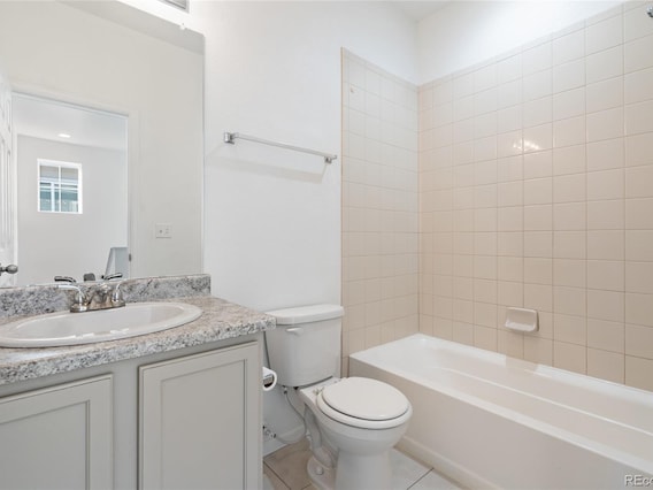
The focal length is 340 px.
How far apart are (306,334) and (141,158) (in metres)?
1.05

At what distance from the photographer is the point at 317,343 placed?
168 centimetres

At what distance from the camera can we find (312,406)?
1532 millimetres

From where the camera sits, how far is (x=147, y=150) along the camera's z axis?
4.56 feet

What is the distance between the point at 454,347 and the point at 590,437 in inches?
31.8

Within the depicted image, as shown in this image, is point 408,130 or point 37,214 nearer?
point 37,214

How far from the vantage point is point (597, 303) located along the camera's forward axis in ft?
5.67

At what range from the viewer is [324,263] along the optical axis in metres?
1.97

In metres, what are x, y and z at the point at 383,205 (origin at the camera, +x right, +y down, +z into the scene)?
(0.39, -0.27, 2.28)

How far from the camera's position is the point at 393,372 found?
1871 millimetres

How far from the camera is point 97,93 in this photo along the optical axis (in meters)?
1.26

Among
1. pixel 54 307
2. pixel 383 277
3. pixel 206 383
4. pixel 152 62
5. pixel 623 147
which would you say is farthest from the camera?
pixel 383 277

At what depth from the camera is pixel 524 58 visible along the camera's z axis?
1986 millimetres

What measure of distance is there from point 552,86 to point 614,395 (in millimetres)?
1639

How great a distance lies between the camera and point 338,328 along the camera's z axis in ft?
5.80

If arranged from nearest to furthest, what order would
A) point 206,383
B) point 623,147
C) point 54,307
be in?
point 206,383
point 54,307
point 623,147

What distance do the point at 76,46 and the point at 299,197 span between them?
1078 mm

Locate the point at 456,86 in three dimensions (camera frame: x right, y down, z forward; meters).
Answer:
(0.90, -1.08, 2.30)

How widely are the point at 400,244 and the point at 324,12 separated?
4.95ft

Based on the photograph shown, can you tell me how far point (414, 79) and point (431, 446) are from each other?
2385 millimetres

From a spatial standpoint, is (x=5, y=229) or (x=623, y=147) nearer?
(x=5, y=229)

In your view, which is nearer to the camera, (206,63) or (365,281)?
(206,63)

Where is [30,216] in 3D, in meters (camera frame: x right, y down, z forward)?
(-1.01, -0.10, 1.16)
